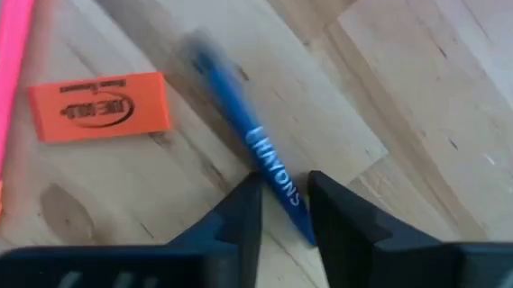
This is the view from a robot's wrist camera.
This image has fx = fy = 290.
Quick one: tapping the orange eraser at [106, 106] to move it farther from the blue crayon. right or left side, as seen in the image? Right
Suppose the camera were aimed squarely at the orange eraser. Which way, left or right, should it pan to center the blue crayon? Right
